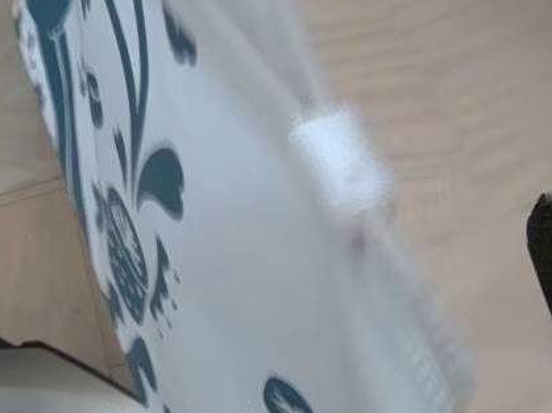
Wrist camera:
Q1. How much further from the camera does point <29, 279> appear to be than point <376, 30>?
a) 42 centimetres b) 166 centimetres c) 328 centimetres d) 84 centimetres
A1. d

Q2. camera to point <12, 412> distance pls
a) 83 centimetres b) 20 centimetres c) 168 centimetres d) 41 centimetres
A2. a

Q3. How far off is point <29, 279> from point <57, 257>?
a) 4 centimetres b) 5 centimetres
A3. b

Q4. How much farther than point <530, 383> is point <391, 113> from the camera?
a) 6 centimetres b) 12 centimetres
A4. a

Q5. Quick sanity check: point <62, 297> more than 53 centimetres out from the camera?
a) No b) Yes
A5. b

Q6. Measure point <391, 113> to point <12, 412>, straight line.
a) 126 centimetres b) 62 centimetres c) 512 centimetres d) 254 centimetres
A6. b

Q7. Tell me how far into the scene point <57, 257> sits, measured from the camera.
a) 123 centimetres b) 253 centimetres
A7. a

